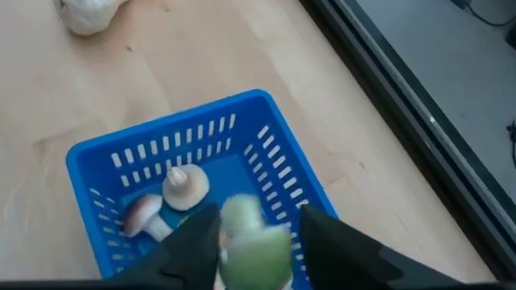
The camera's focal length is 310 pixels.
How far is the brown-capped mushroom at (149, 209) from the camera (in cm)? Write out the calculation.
Physical size ≈ 2.2 cm
Endpoints: (147, 232), (152, 194)
Size in the image = √((152 - 147)² + (232 - 194)²) = 38 px
Depth = focal length · physical size / size in the image = 310 · 2.2 / 38 = 17.9 cm
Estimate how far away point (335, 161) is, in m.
0.24
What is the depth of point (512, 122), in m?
1.48
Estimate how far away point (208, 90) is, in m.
0.24
